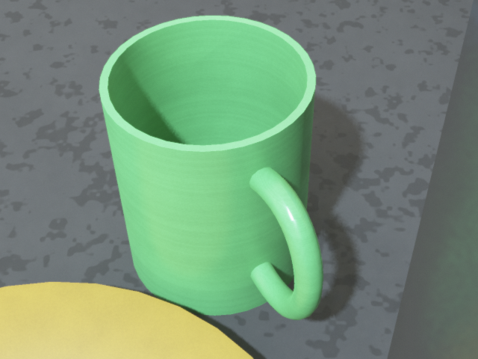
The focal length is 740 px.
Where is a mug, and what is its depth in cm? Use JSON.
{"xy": [216, 189], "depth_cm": 25.4}
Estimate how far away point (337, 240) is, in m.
0.336
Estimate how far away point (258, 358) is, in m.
0.295
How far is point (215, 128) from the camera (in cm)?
33.5
